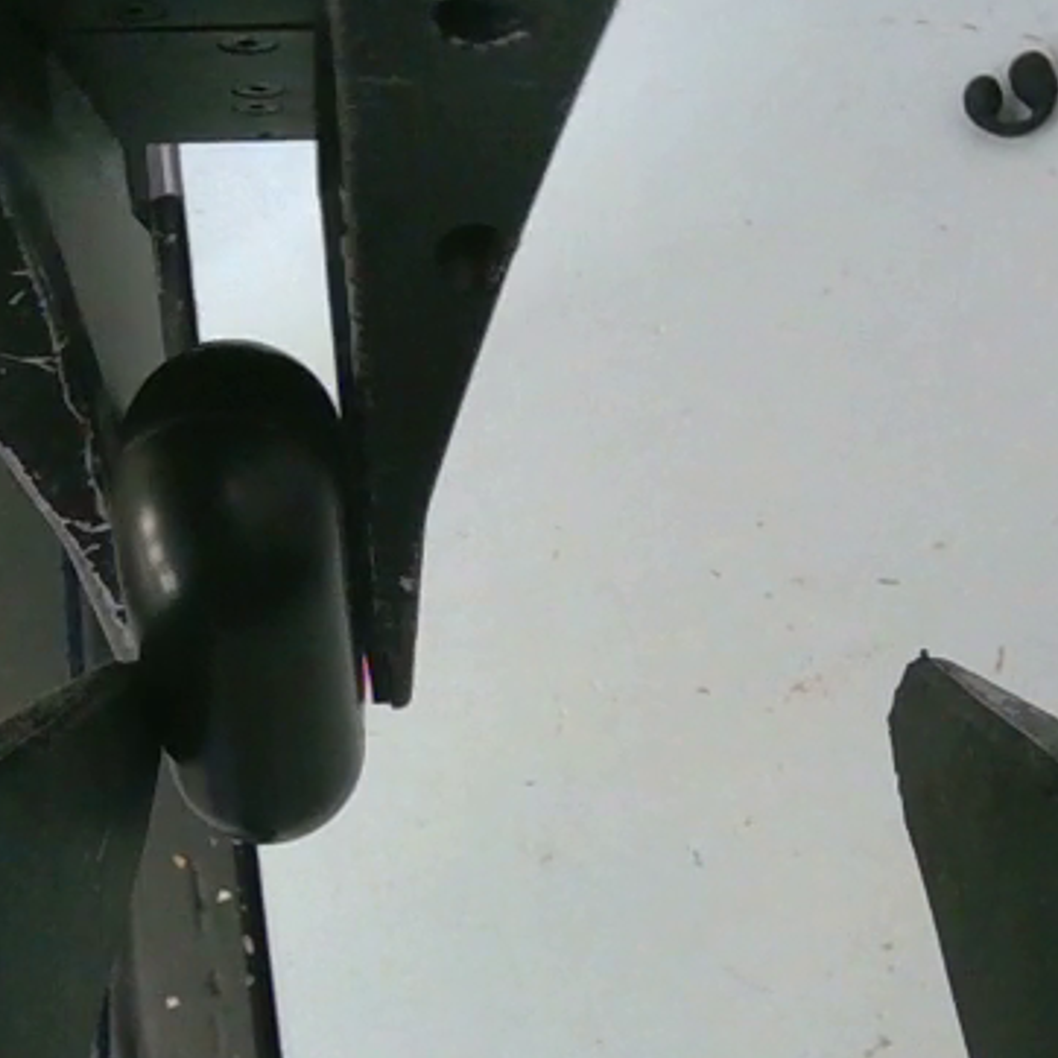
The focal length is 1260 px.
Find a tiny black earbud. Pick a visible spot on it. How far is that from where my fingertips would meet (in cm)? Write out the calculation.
Where the fingertips would meet: at (526, 685), depth ≈ 14.9 cm
Tiny black earbud: at (1033, 68), depth ≈ 37.2 cm
Ahead = object depth - fingertip depth = 37.2 - 14.9 = 22.3 cm
Right of the fingertips ≈ 15.0 cm
Down from the fingertips ≈ -15.7 cm
Total distance = sqrt(ahead^2 + right^2 + down^2) = sqrt(22.3^2 + 15.0^2 + (-15.7)^2) = 31.1 cm
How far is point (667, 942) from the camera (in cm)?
36.3
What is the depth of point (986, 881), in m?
0.120
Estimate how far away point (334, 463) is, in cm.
13.4
